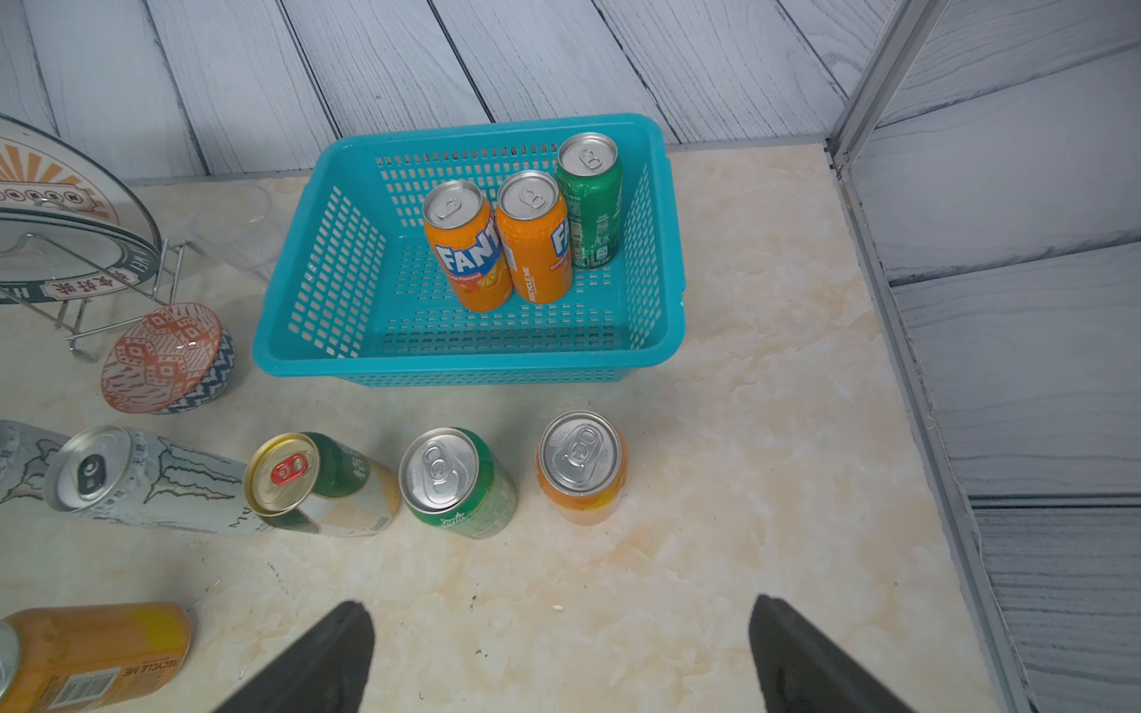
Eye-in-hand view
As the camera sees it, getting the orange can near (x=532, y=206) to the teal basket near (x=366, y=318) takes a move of 18.8 cm left, 7.4 cm down and 9.8 cm forward.
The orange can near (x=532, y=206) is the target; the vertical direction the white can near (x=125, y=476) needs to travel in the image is up.
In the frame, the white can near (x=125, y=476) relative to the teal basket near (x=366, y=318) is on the left.
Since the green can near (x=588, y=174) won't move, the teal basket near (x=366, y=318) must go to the right in the image to meet it.
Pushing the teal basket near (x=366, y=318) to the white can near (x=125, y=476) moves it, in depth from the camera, closer
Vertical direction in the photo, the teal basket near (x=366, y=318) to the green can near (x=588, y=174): up.
